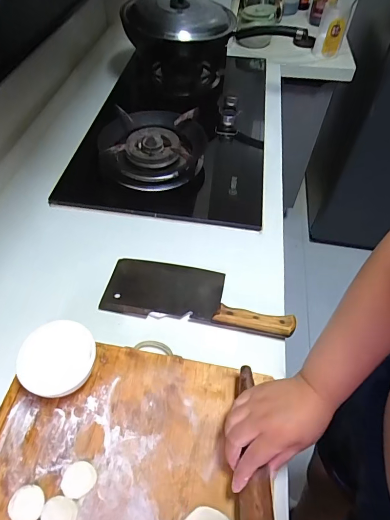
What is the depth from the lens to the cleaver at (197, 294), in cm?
59.4
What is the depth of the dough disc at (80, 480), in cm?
41.3
